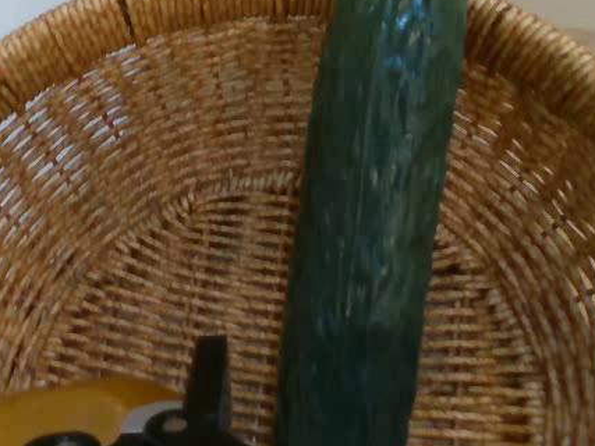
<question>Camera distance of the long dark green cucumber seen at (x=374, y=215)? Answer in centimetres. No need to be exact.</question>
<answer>Roughly 22 cm</answer>
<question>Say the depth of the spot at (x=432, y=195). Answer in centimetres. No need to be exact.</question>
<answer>Roughly 23 cm</answer>
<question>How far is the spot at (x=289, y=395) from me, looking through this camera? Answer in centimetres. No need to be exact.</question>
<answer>Roughly 23 cm</answer>
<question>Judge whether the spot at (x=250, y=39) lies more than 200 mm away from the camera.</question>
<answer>Yes</answer>
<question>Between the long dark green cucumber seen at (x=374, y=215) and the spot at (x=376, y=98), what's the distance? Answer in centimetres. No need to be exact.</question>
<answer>Roughly 3 cm</answer>
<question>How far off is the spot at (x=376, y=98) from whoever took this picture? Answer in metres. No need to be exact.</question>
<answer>Roughly 0.22 m</answer>
